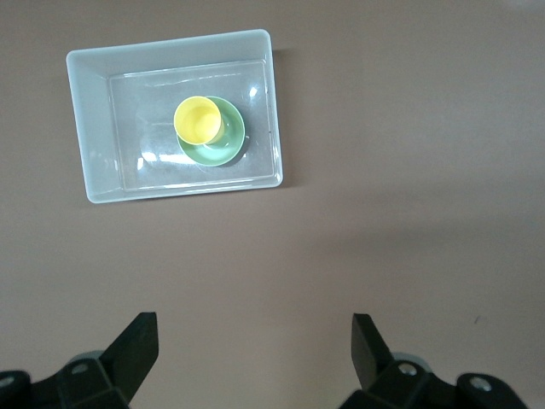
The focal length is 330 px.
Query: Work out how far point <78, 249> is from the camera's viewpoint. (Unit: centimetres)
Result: 64.3 centimetres.
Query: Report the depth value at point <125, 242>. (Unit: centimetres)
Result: 63.9 centimetres.
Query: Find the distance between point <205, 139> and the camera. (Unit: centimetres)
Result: 55.4 centimetres.
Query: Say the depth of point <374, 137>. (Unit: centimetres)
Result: 60.6 centimetres.
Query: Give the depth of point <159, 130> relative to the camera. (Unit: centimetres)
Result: 62.0 centimetres.
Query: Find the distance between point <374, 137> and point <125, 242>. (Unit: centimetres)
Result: 51.1 centimetres.
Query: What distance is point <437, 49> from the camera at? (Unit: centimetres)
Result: 58.9 centimetres.
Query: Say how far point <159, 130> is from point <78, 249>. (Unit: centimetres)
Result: 28.3 centimetres.
